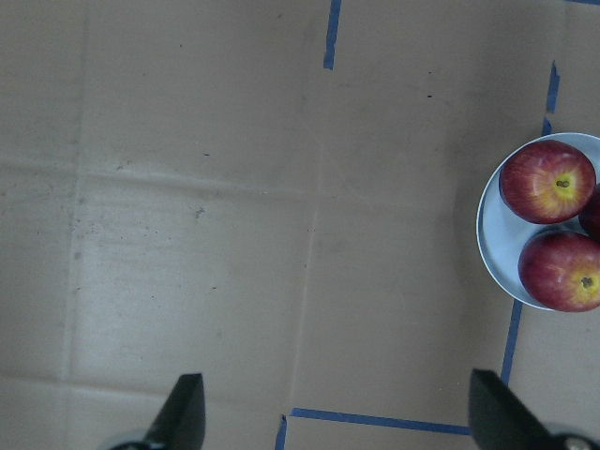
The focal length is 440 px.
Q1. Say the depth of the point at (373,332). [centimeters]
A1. 47.3cm from the camera.

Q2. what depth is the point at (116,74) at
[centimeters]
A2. Around 44.8cm.

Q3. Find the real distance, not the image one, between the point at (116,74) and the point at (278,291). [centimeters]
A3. That's roughly 28.1cm.

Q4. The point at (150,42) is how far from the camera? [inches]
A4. Maybe 17.5in.

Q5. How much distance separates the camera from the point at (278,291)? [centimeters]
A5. Its depth is about 46.8cm.

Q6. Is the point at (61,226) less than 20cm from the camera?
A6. No

